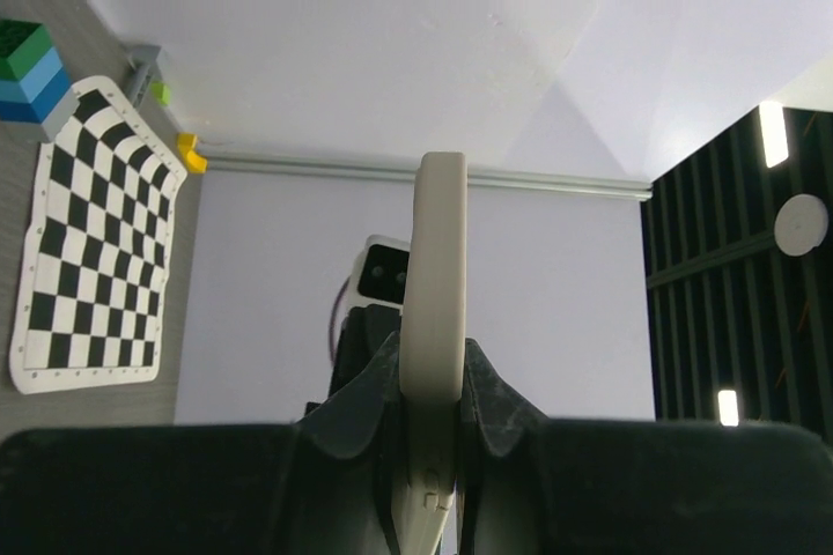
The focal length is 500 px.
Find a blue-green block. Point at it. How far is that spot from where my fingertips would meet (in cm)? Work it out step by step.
Where the fingertips would meet: at (427, 340), depth ≈ 14.9 cm
Blue-green block: at (10, 110), depth ≈ 41.5 cm
Forward = object depth - fingertip depth = 41.5 - 14.9 = 26.6 cm
Right of the fingertips ≈ -35.6 cm
Down from the fingertips ≈ -16.0 cm
Straight-line distance = √(forward² + right² + down²) = √(26.6² + (-35.6)² + (-16.0)²) = 47.2 cm
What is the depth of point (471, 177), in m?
1.041
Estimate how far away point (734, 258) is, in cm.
231.0
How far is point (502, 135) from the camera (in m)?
0.901
